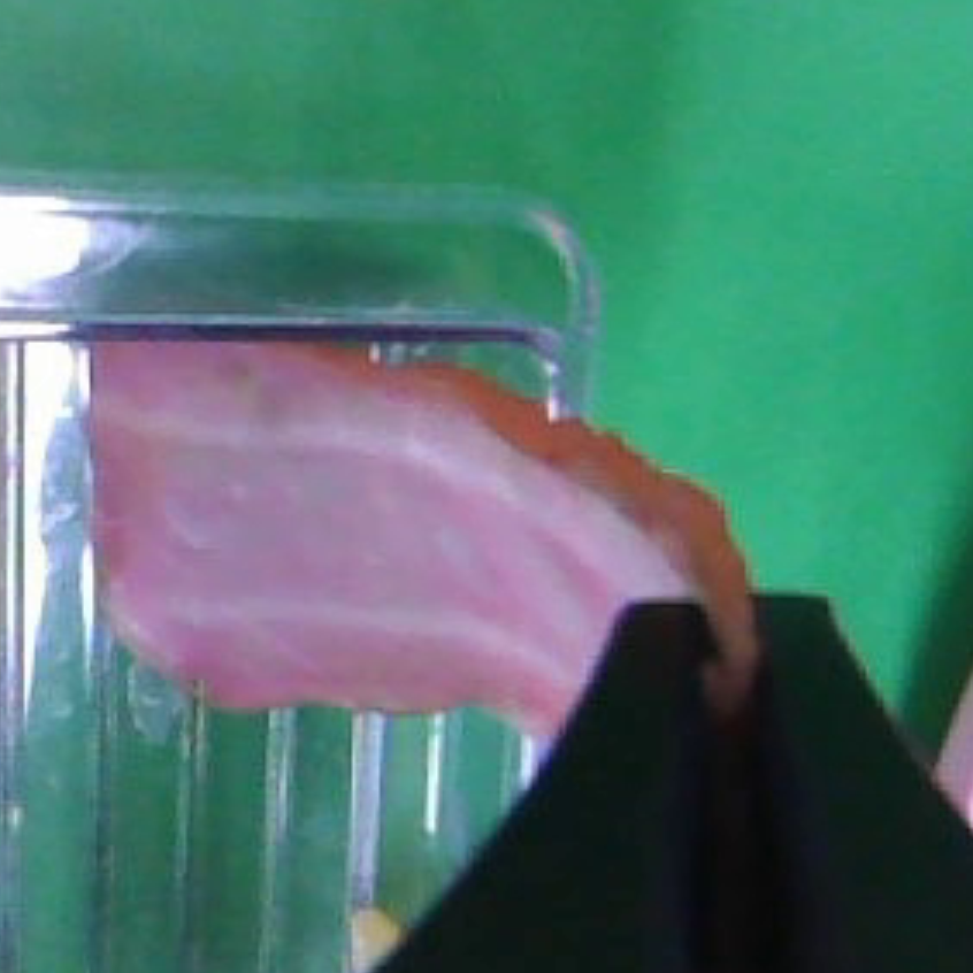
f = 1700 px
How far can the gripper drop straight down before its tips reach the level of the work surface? The drop is 0.108 m.
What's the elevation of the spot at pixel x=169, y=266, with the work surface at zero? Its height is 0.000 m.
